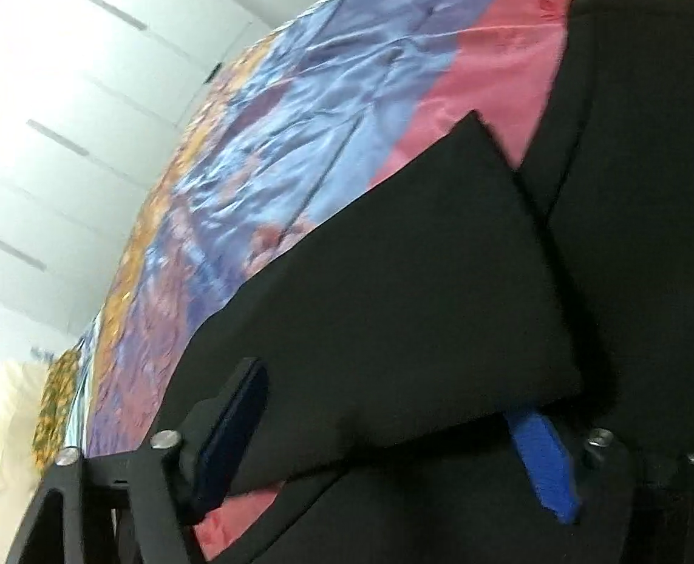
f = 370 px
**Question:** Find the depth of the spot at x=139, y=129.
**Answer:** 1735 mm

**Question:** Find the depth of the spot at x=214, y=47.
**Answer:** 1713 mm

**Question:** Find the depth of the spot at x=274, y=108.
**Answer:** 343 mm

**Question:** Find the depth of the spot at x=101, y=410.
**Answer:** 674 mm

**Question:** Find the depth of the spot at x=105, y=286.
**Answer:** 2017 mm

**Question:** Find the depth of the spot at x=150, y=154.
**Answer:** 1837 mm

